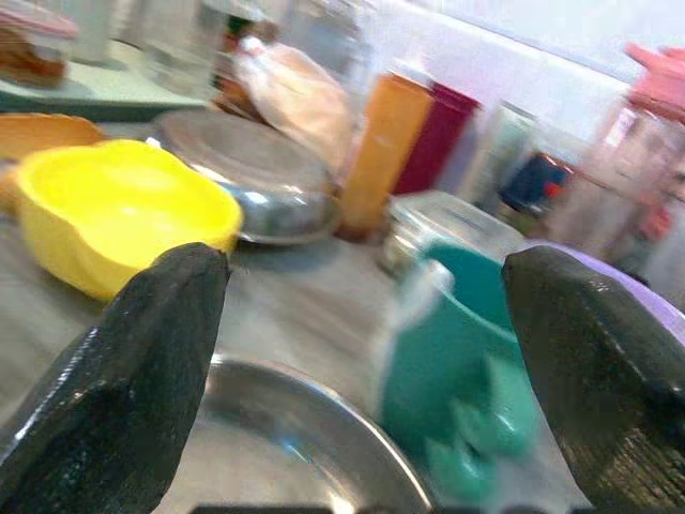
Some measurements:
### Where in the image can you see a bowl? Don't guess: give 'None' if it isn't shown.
(x=289, y=455)

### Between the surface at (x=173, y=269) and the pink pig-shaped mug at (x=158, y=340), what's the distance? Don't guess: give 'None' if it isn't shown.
None

